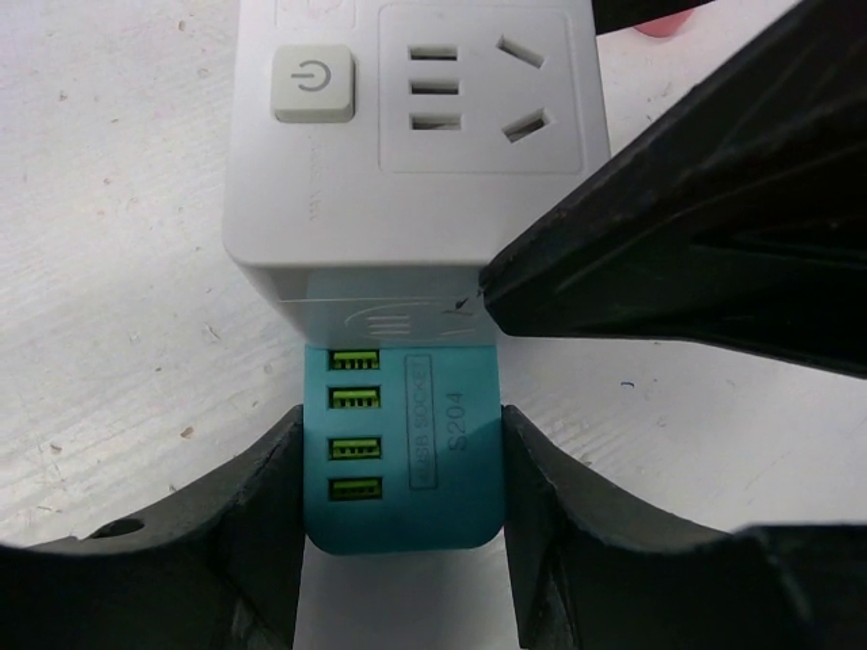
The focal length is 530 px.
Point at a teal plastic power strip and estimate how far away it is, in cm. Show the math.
Pixel: (401, 420)
Edge pixels: (304, 450), (501, 450)
Span in the image = 501 − 304 = 197 px
True span ≈ 4.7 cm
Distance = focal length × true span / span in the image = 530 × 4.7 / 197 = 12.6 cm
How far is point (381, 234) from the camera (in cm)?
7.5
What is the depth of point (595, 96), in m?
0.083
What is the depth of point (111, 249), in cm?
15.4
